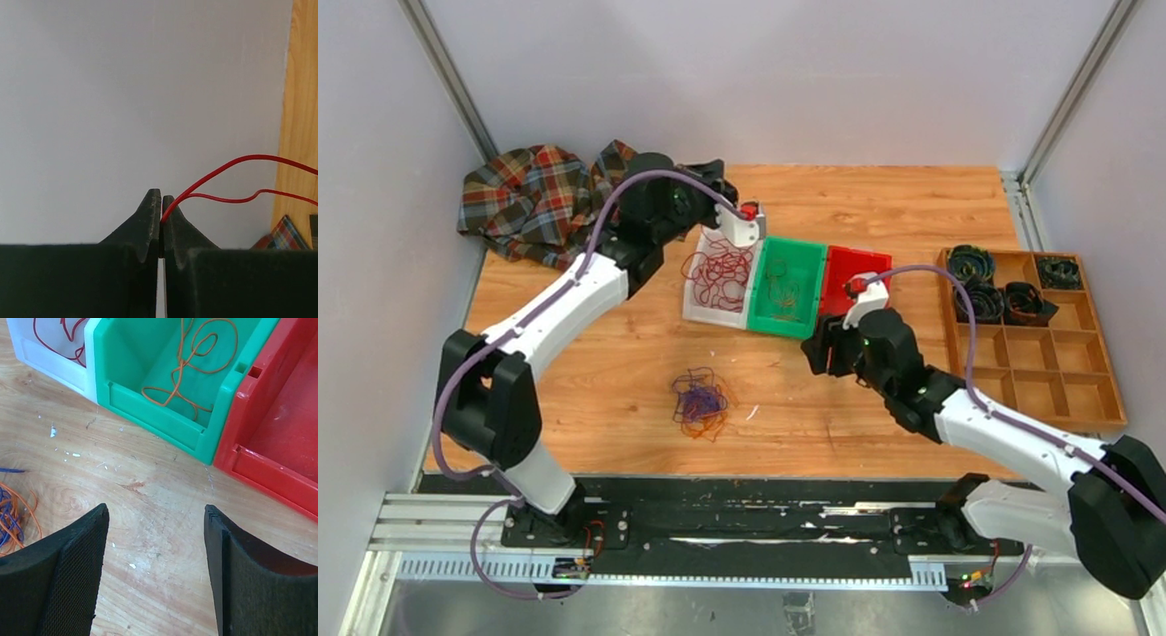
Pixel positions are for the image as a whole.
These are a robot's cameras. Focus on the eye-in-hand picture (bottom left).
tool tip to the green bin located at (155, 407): 0.105 m
